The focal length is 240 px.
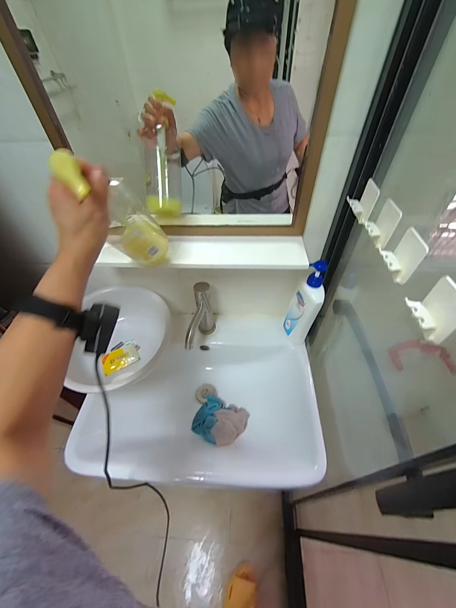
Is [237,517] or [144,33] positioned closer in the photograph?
[237,517]

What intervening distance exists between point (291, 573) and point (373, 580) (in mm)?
314

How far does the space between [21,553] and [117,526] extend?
135.9 cm

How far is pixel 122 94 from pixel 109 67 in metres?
0.145

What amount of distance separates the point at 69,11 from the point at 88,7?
0.112 metres

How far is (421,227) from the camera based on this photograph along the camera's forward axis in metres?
0.538

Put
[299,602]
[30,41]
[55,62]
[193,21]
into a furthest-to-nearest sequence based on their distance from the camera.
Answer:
[193,21]
[55,62]
[30,41]
[299,602]

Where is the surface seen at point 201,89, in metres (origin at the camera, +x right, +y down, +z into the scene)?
(-0.206, -1.681, 1.896)

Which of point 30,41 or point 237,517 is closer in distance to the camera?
point 237,517

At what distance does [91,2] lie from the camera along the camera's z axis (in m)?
1.373

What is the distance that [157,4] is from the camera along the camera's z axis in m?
1.483

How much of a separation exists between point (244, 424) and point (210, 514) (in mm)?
727

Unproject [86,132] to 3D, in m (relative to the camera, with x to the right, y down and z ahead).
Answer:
(-1.011, -1.224, 1.723)

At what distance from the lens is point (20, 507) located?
18.4cm

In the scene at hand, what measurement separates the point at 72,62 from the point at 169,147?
1.612 meters

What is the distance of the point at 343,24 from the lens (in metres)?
0.324

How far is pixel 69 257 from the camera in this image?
285 millimetres

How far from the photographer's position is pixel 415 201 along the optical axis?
51.3 cm

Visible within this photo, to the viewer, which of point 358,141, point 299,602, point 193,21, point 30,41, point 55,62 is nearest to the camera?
point 358,141

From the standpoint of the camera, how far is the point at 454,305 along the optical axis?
247 millimetres

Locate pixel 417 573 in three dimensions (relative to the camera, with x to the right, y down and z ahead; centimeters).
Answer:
(73.2, 103.8, 93.3)

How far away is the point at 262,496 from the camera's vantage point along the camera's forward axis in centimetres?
110.2

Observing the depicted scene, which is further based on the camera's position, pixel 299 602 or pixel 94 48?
pixel 94 48
